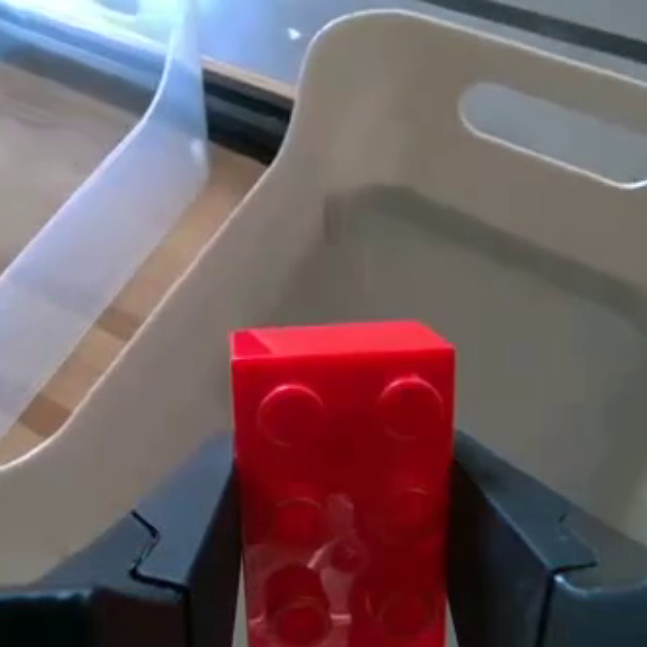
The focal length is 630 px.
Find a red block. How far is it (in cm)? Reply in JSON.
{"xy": [344, 387], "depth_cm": 8.6}
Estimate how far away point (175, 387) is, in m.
0.196
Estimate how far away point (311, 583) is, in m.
0.090
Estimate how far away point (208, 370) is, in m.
0.212
